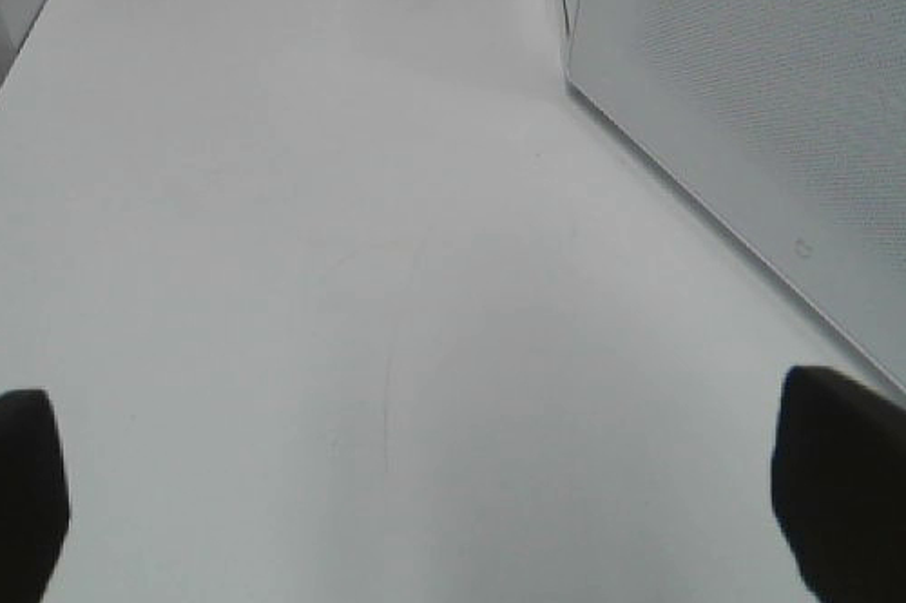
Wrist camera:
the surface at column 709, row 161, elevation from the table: 39 mm
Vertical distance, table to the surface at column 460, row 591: 0 mm
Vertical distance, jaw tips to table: 253 mm
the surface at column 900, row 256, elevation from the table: 71 mm
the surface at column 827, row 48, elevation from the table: 134 mm
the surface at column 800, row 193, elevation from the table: 62 mm
